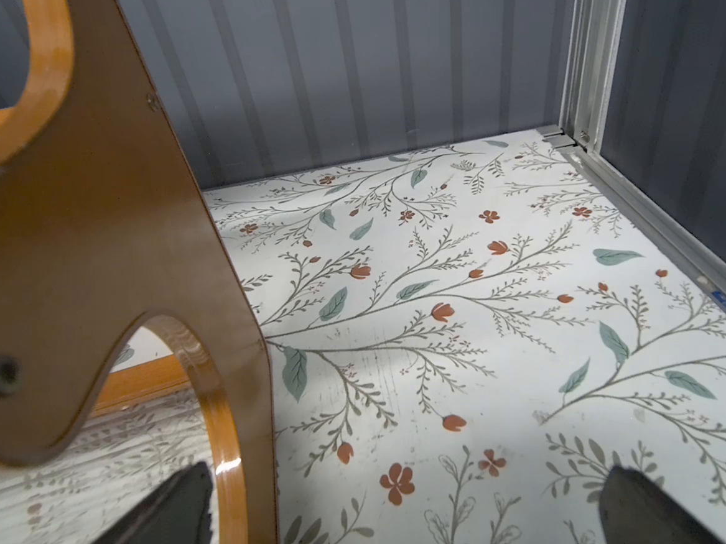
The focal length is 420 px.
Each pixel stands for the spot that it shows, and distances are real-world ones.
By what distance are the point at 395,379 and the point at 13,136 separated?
0.657ft

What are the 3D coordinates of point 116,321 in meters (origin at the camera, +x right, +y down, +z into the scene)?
(-0.054, 0.010, 0.102)

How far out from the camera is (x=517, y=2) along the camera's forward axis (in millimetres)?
404

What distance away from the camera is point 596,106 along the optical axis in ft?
1.441

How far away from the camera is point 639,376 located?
219mm

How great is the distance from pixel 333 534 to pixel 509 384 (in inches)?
4.48

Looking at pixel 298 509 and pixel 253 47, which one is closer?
pixel 298 509

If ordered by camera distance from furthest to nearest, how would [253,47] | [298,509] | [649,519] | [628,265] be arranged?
[253,47], [628,265], [298,509], [649,519]

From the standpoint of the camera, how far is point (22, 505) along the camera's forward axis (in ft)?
0.766

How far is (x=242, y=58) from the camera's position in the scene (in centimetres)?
42.2

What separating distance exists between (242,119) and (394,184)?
177 mm

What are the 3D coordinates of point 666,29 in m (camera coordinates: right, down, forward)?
(0.271, -0.202, 0.334)

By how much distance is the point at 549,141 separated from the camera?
1.500 feet

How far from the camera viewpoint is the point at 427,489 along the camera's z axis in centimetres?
19.9

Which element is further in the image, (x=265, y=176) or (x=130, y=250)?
(x=265, y=176)

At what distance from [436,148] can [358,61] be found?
0.416 feet

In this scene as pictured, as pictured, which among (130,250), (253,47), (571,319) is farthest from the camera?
(253,47)

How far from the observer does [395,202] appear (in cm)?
38.8

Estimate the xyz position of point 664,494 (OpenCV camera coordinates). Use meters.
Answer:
(0.056, 0.039, 0.073)

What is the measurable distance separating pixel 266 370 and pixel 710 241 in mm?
365

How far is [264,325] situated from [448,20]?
0.335m

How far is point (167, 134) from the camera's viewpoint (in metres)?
0.157

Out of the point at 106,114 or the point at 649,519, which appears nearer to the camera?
the point at 649,519
